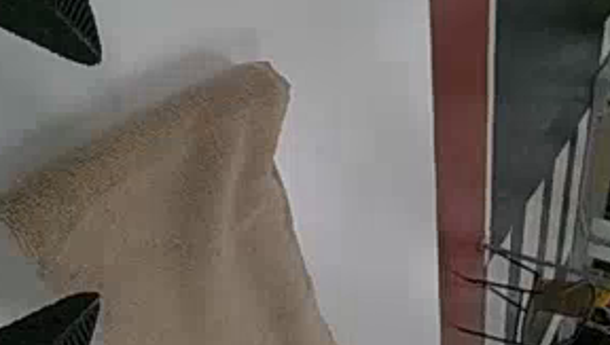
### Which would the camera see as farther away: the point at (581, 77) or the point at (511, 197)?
point at (581, 77)

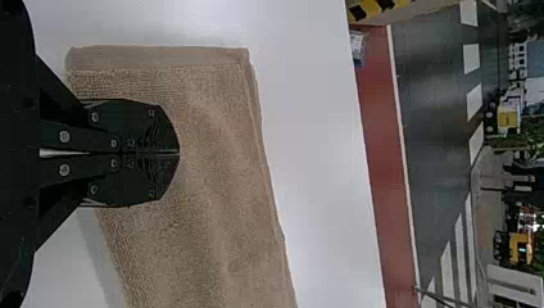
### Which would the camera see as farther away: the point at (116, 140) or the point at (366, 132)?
point at (366, 132)

